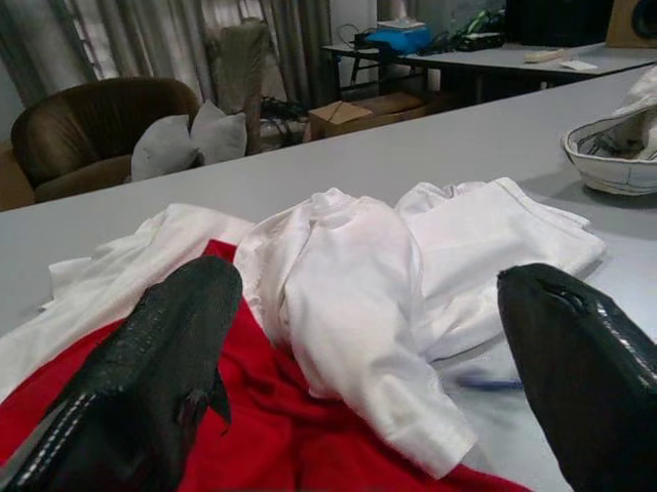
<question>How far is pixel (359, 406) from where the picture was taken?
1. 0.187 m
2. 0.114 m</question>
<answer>1</answer>
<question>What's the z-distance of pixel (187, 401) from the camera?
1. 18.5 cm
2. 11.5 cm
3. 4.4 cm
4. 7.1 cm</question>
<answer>4</answer>
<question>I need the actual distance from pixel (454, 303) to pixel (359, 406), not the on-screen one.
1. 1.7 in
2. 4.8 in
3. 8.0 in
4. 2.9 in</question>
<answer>2</answer>
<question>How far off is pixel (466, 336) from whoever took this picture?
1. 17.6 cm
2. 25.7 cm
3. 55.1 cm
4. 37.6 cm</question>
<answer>2</answer>
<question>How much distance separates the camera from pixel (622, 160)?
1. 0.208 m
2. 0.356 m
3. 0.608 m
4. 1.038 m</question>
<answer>2</answer>
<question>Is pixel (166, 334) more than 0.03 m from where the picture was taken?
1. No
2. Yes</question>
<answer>2</answer>
